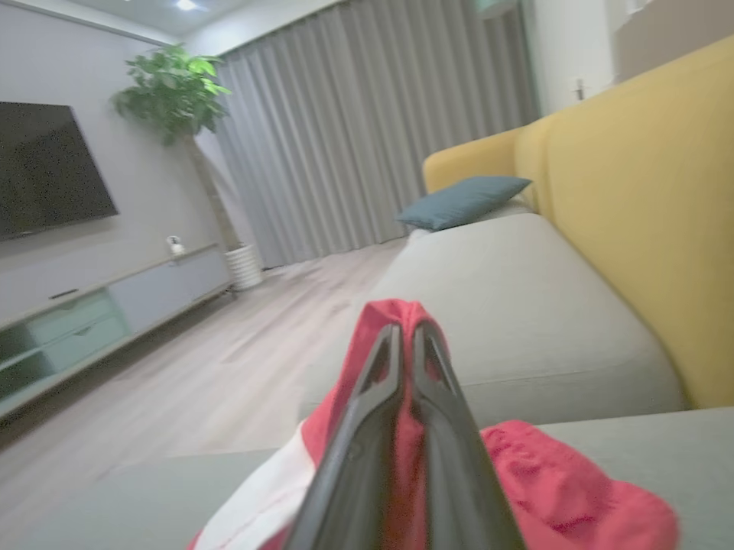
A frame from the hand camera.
[INFO] the surface at <129, 57> / the surface at <379, 58> distance: 199 cm
[INFO] nearer the camera, the surface at <123, 270> or the surface at <287, 23>: the surface at <123, 270>
[INFO] dist the surface at <440, 175> to the surface at <287, 23>: 206 cm
[INFO] measured depth of the surface at <129, 57>: 322 cm
